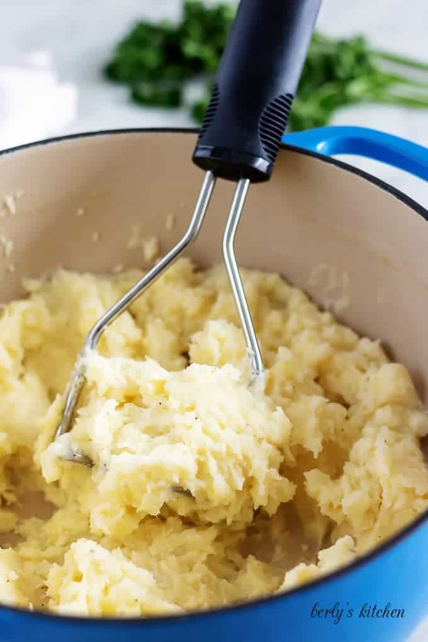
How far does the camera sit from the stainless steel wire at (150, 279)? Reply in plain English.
The depth is 0.498 meters.
